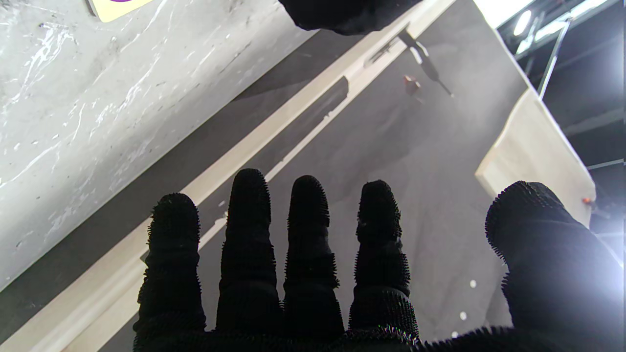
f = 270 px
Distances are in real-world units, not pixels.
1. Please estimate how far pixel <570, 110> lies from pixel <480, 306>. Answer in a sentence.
The segment joining pixel <570, 110> and pixel <480, 306> has a length of 354.7cm.
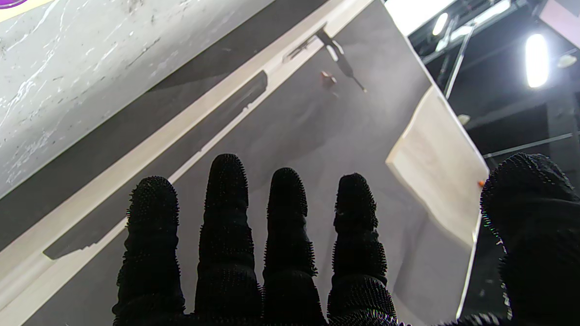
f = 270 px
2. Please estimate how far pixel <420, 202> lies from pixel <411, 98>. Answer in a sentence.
The segment joining pixel <420, 202> and pixel <411, 98> has a length of 40.2cm.
